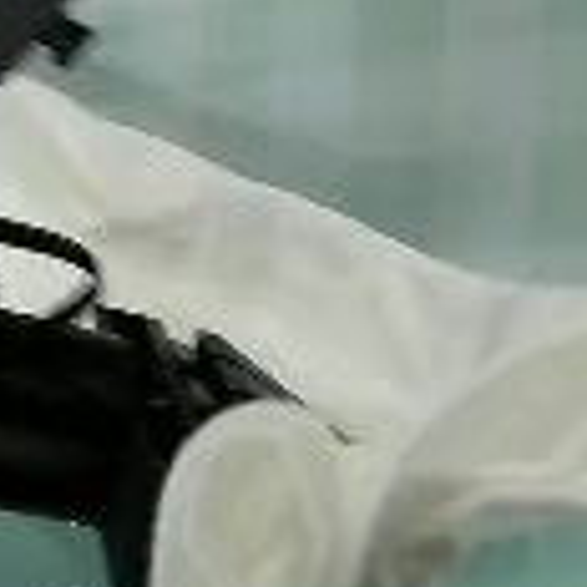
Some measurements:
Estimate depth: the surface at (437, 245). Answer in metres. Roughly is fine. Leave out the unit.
0.45

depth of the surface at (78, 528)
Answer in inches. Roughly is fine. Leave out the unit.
21

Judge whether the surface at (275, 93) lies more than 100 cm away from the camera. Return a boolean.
False

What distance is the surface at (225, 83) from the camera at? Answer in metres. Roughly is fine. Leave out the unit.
0.52

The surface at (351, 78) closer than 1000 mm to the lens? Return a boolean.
True

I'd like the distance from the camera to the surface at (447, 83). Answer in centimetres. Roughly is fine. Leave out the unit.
46

